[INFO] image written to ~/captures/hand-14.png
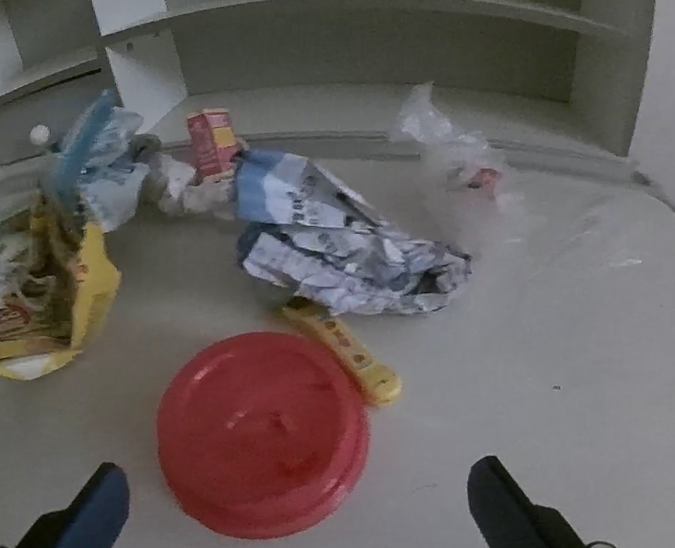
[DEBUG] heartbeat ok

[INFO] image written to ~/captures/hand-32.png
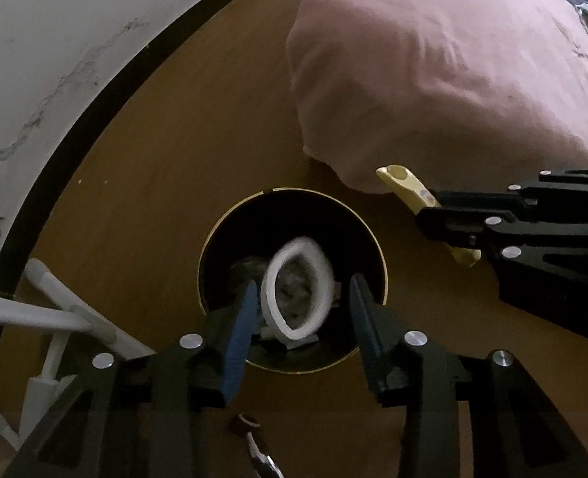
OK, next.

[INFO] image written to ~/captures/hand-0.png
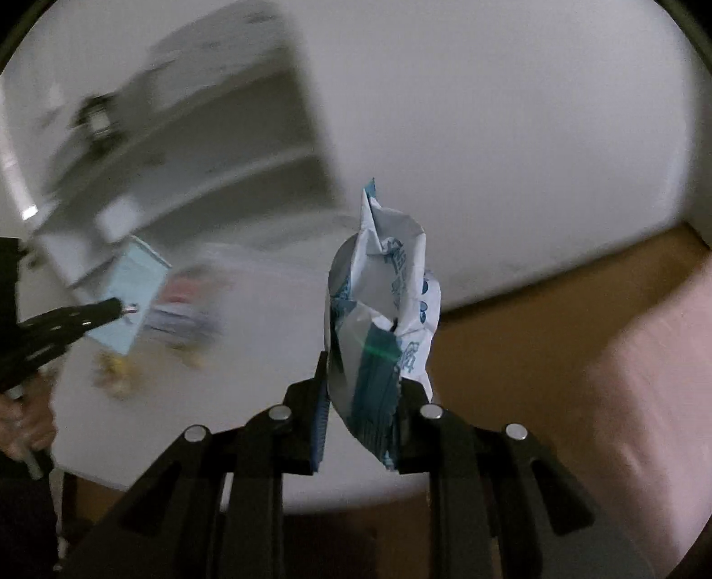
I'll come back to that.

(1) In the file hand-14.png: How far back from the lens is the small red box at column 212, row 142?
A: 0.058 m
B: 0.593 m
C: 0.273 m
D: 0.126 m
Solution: C
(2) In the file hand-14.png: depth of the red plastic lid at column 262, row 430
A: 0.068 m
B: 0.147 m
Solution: B
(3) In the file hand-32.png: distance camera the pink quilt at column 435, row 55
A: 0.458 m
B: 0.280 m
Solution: B
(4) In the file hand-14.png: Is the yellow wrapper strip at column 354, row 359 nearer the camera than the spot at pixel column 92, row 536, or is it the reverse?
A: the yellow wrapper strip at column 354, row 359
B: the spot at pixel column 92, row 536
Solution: B
